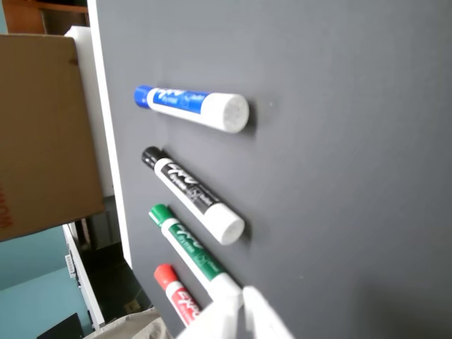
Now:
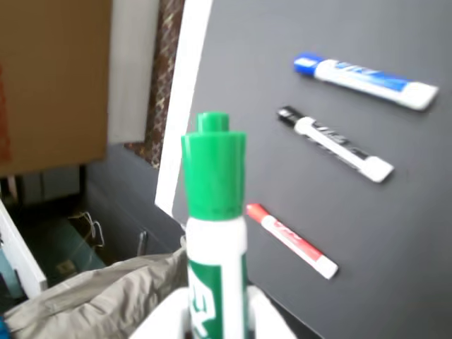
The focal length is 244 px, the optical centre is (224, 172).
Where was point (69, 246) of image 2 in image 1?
[135, 285]
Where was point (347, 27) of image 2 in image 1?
[164, 40]
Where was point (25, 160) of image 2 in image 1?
[21, 224]
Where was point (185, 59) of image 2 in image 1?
[105, 110]
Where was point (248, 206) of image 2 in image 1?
[157, 268]
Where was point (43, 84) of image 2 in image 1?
[24, 155]
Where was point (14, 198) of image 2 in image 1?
[86, 244]
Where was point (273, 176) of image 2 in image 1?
hidden
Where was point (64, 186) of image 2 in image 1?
hidden
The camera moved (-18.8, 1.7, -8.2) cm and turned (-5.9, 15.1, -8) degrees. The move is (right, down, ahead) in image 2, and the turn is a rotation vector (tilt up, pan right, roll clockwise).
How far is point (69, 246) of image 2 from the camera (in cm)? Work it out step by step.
Same point in image 1: (135, 285)
Lens distortion: small
Without the rotation = (135, 285) rotated by (5.9, -15.1, 8) degrees = (43, 251)
Shift in x = 43 - 69 = -26 px
Pixels from centre = 43 - 224 = -181 px
Depth = (focal length * move right - pixels from centre * move ahead) / shift = (244 * (-18.8) - (-181) * (-8.2)) / (-26) = (-4587.2 - 1484.2) / (-26) = -6071.4 / (-26) = 233.5 cm
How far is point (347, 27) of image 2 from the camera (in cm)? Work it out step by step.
Same point in image 1: (164, 40)
Lens distortion: small
Without the rotation = (164, 40) rotated by (5.9, -15.1, 8) degrees = (108, -24)
Shift in x = 108 - 347 = -239 px
Pixels from centre = 108 - 224 = -116 px
Depth = (focal length * move right - pixels from centre * move ahead) / shift = (244 * (-18.8) - (-116) * (-8.2)) / (-239) = (-4587.2 - 951.2) / (-239) = -5538.4 / (-239) = 23.2 cm
